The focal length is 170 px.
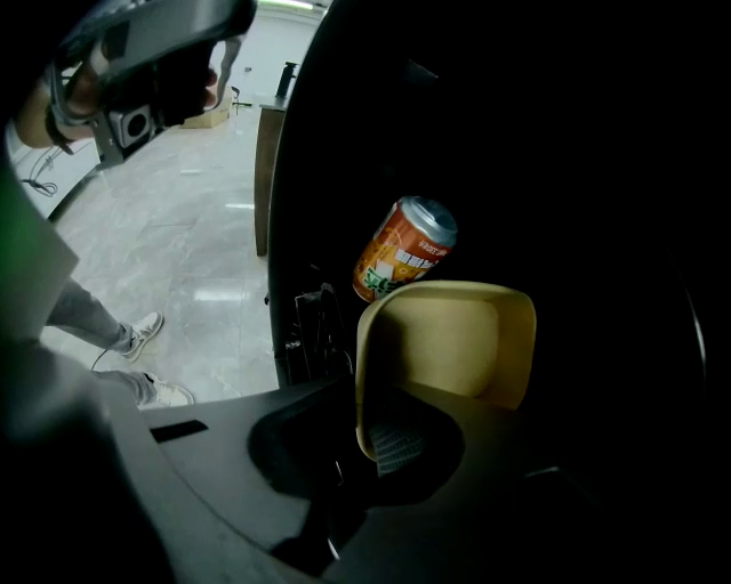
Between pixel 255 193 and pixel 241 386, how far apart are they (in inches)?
31.04

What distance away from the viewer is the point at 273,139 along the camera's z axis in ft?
1.408

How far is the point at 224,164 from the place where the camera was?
1165 mm

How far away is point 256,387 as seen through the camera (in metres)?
0.590

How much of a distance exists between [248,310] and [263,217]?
0.440 m

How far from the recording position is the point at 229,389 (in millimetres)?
536

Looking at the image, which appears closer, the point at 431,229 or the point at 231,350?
the point at 431,229

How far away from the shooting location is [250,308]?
2.410 feet

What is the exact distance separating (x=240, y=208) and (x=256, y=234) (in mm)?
530

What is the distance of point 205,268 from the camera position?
0.713 meters

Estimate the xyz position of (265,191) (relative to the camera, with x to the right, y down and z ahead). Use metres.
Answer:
(-0.401, -0.405, 0.585)

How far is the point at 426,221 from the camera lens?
117 mm

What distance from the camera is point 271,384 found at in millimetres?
618

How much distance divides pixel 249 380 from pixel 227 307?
1.152 feet

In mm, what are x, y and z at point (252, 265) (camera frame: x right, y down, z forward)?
(-612, -141, 845)

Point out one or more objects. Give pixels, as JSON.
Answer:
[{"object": "orange can", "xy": [406, 249]}, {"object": "tan container", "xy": [457, 342]}, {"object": "fridge", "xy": [594, 170]}]
